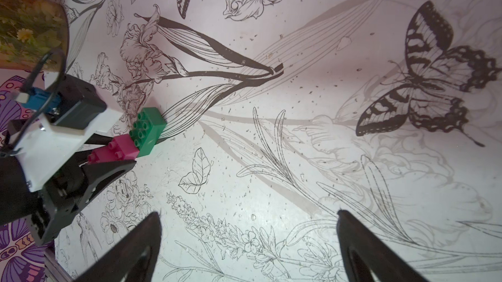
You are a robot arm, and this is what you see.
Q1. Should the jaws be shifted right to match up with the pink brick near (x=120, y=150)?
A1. nope

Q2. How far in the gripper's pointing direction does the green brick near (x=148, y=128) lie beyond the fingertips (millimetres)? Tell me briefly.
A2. 150 mm forward.

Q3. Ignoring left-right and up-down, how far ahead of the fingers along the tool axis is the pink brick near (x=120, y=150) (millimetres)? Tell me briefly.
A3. 138 mm in the pointing direction.

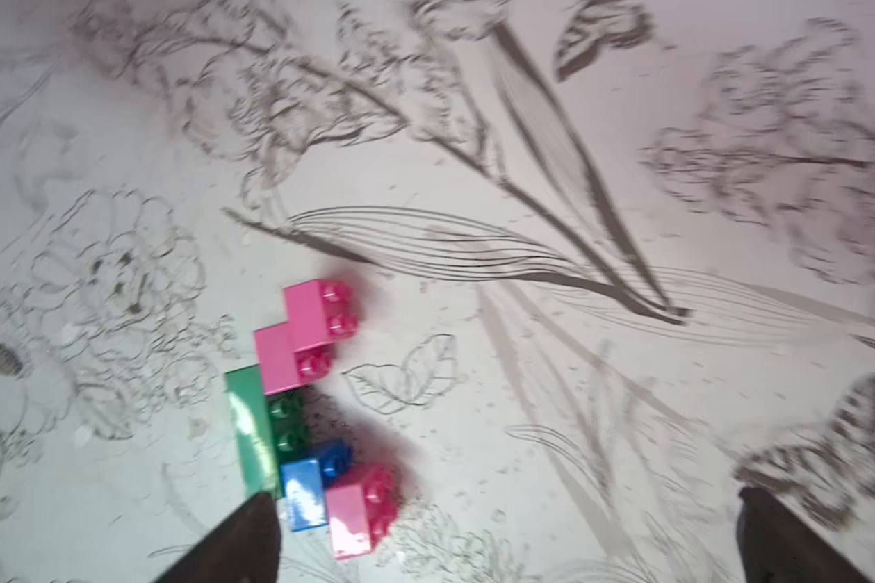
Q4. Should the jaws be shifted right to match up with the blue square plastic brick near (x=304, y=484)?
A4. nope

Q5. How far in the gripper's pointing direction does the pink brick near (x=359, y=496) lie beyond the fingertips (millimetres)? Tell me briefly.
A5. 92 mm forward.

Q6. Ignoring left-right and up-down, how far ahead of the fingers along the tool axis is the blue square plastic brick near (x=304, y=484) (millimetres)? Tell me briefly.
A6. 95 mm in the pointing direction.

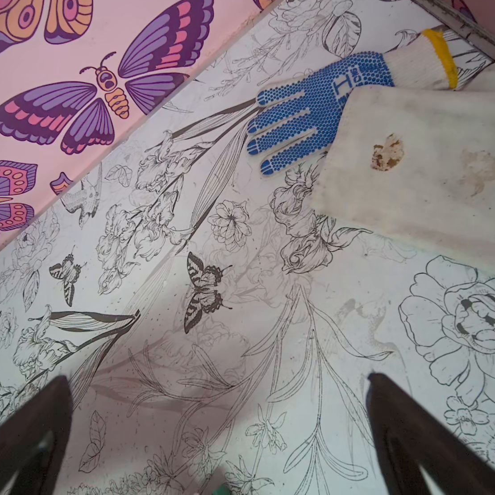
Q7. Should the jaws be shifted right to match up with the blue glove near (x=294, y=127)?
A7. yep

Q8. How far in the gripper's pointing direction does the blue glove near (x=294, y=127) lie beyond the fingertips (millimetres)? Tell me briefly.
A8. 298 mm forward.

